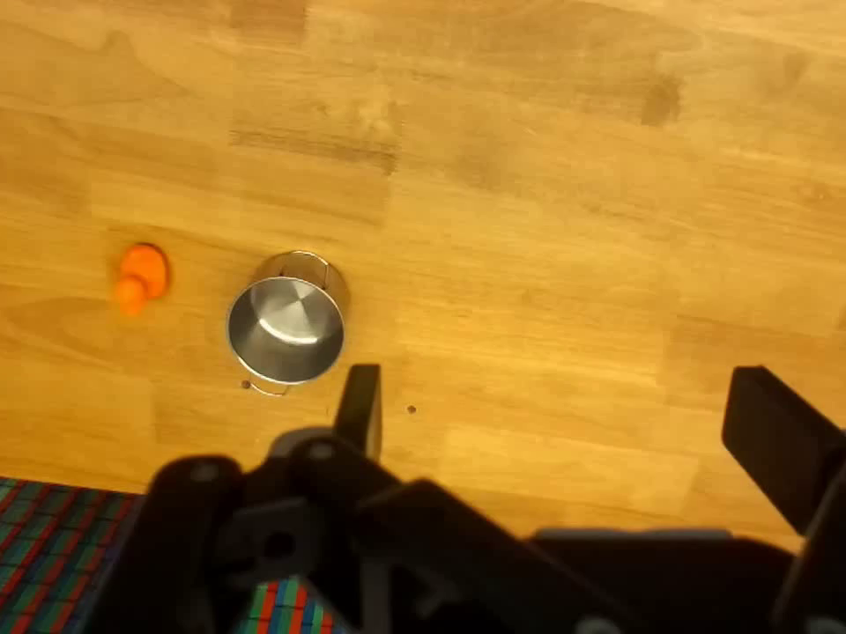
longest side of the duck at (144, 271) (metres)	0.060
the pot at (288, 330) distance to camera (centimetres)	58.5
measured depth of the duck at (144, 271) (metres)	0.532
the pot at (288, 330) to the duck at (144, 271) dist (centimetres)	12.8
